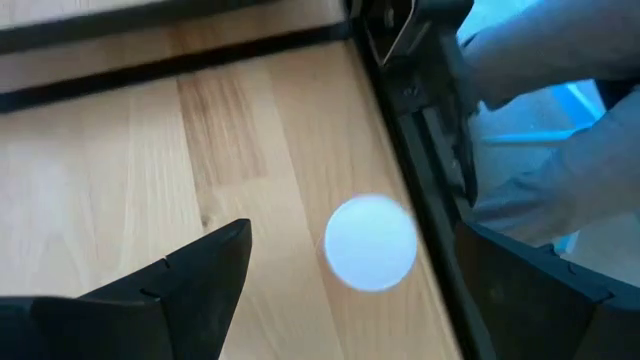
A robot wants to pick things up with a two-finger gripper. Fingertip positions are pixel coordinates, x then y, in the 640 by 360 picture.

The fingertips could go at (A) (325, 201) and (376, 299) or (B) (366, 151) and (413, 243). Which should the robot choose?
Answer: A

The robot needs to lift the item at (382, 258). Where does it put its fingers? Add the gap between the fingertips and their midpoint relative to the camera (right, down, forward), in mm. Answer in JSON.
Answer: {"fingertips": [[333, 186], [372, 316]], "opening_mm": 47, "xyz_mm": [10, 23, 115]}

